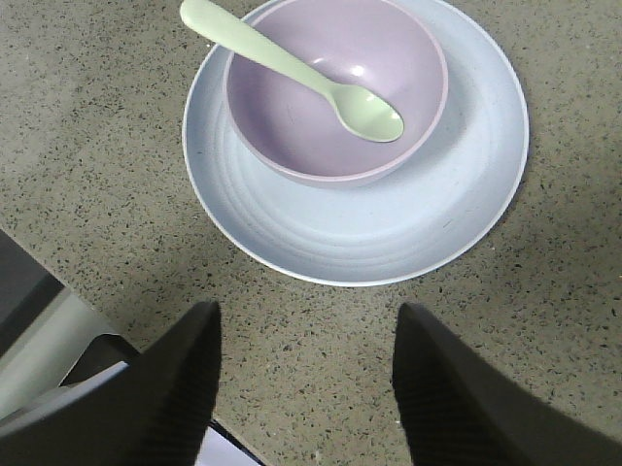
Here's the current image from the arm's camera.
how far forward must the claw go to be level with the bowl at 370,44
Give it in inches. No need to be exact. Around 10 in forward.
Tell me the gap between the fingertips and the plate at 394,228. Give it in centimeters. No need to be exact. I estimate 20 cm.
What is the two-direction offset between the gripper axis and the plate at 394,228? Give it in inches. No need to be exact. It's 2 in right and 2 in down in the gripper's frame.
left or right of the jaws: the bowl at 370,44 That's right.
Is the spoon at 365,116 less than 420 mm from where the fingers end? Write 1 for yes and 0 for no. 1
